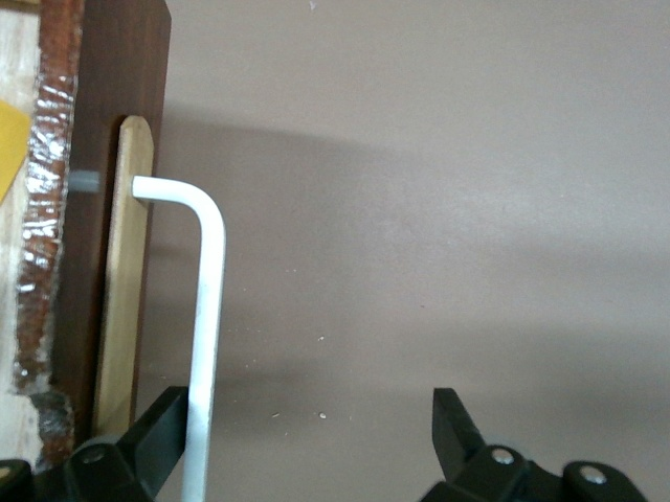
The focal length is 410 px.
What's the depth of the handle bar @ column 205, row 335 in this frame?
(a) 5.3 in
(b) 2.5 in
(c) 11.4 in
(a)
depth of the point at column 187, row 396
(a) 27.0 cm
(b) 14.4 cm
(b)
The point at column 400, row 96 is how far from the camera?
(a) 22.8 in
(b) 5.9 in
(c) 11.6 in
(c)
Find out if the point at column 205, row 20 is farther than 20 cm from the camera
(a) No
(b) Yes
(b)
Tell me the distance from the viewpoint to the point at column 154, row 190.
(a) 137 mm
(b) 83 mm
(a)
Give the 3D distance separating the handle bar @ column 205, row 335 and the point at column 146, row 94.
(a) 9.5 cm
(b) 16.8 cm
(a)
